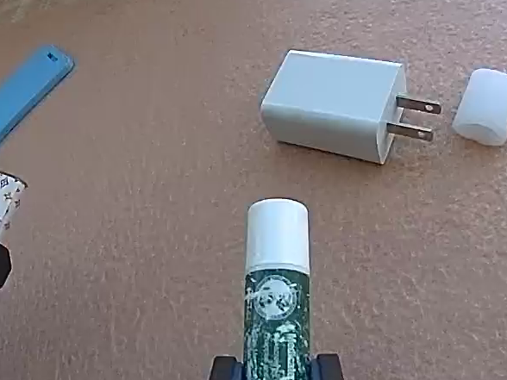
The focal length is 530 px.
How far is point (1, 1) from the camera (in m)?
0.357
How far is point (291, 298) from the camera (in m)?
0.119
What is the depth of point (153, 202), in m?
0.218
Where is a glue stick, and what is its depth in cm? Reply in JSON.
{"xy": [278, 226], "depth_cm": 12.8}
